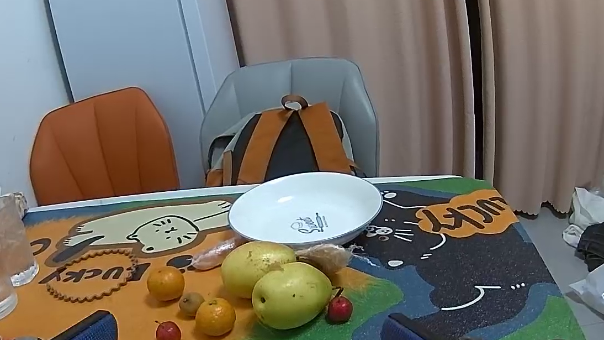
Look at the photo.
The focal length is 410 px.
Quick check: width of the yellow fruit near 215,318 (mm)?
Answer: Roughly 40 mm.
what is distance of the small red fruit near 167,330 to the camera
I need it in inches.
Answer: Roughly 15.7 in.
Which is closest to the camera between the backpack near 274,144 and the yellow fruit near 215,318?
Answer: The yellow fruit.
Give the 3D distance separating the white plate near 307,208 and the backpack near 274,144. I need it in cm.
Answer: Roughly 39.1 cm.
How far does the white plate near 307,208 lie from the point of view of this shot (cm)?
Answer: Roughly 59.8 cm.
